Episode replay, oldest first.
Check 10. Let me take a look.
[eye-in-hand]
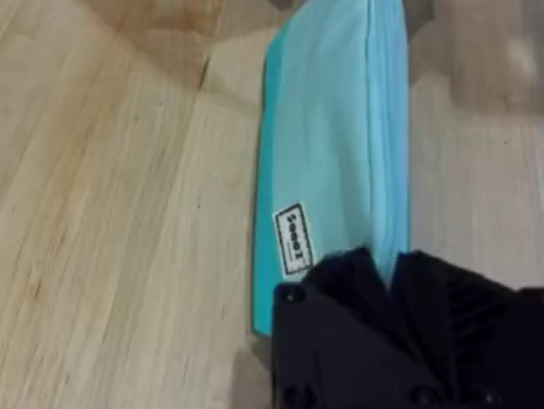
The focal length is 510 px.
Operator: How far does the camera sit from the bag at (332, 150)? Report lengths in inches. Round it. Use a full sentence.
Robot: The z-distance from the camera to the bag at (332, 150) is 9 inches.
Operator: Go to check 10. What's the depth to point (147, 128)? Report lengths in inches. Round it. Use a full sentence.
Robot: Along the camera's viewing axis, point (147, 128) is 13 inches out.
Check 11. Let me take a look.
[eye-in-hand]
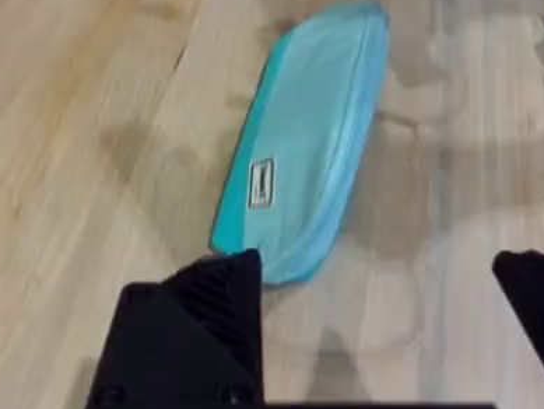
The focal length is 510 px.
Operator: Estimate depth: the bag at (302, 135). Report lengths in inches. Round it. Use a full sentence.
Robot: From the look of it, the bag at (302, 135) is 12 inches from the camera.
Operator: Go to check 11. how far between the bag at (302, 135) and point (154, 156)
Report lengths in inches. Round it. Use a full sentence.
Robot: The 3D distance between the bag at (302, 135) and point (154, 156) comes to 5 inches.
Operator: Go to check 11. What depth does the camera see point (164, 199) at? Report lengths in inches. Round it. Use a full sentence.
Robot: The photo places point (164, 199) at a depth of 14 inches.
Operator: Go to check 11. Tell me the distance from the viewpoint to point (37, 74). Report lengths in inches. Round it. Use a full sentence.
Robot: The camera is separated from point (37, 74) by 14 inches.
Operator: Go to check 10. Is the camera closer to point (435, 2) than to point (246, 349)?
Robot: No.
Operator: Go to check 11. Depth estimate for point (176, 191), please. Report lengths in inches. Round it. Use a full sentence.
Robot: Point (176, 191) sits 14 inches from the camera.
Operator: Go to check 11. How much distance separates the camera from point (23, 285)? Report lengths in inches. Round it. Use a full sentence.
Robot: Point (23, 285) lies at roughly 12 inches from the camera.
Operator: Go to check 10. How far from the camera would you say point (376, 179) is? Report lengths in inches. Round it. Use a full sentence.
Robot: From where the picture was taken, point (376, 179) is about 9 inches away.
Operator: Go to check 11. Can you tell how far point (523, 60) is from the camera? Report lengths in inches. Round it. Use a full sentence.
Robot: The camera sees point (523, 60) at a depth of 22 inches.
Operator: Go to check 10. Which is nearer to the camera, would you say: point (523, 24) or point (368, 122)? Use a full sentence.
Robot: Of point (523, 24) and point (368, 122), the lower depth value goes to point (368, 122).
